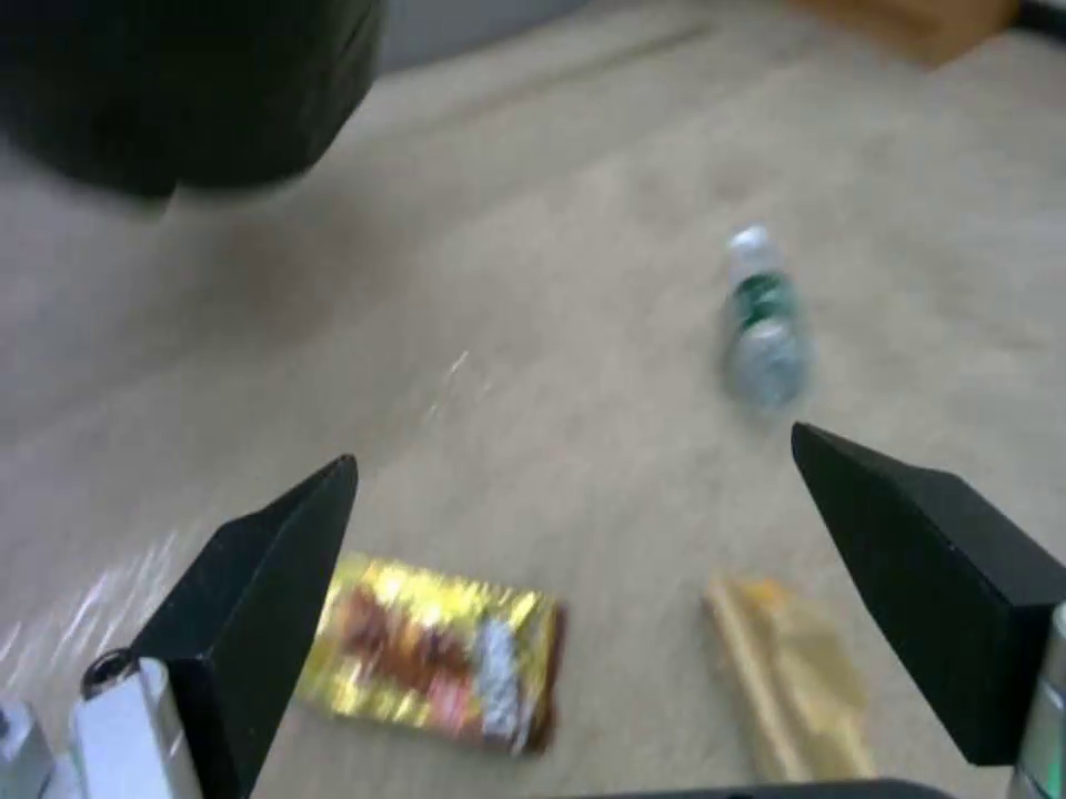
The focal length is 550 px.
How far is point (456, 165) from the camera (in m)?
0.643
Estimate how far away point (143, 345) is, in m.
0.451
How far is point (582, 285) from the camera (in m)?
0.529
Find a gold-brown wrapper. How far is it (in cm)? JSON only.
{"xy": [428, 650], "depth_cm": 30.9}
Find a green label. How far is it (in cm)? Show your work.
Location: (761, 297)
Endpoints: (756, 275), (767, 317)
Size in the image = sqrt((767 - 756)^2 + (317 - 275)^2) = 43 px
Physical size ≈ 3.5 cm
Depth = focal length * physical size / size in the image = 550 * 3.5 / 43 = 44.8 cm
